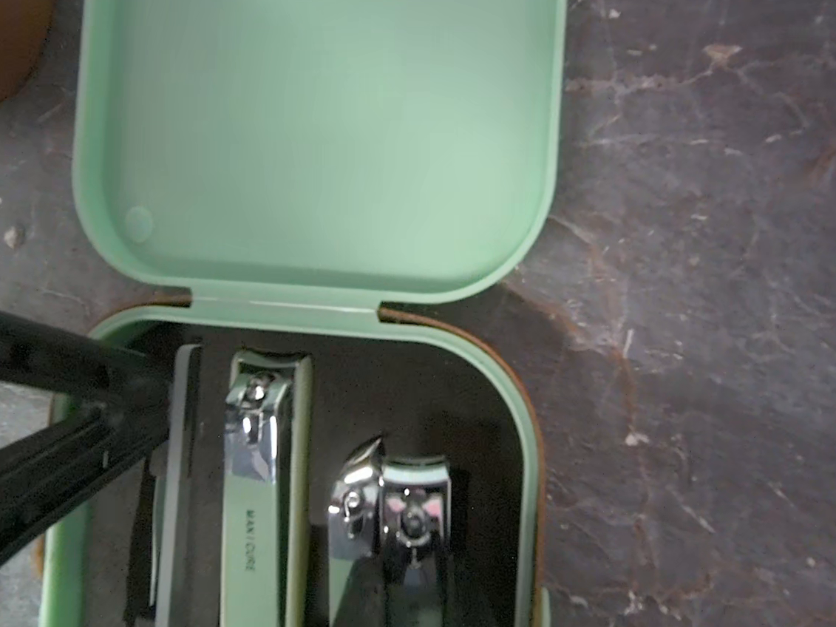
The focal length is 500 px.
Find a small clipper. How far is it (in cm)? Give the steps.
Pixel: (260, 396)
Edge pixels: (223, 540), (286, 543)
Apparent size = sqrt((286 - 223)**2 + (543 - 540)**2) = 63 px
Physical size ~ 1.4 cm
Depth = focal length * physical size / apparent size = 500 * 1.4 / 63 = 11.1 cm
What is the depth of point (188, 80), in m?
0.12
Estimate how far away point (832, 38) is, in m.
0.11
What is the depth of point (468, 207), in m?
0.11
